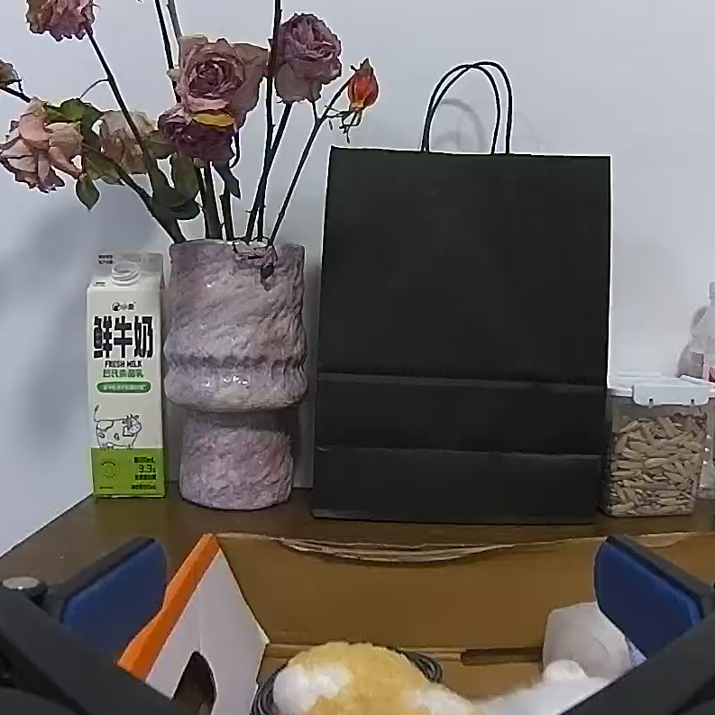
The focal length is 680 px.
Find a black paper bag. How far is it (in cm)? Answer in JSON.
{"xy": [464, 270], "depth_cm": 57.3}
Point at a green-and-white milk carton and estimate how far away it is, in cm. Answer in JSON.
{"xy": [123, 295], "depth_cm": 59.7}
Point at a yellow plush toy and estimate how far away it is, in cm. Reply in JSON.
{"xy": [359, 685], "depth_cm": 19.9}
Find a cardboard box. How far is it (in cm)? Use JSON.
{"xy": [243, 604], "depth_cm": 33.6}
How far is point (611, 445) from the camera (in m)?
0.589
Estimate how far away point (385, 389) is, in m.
0.583
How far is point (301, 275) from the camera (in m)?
0.614
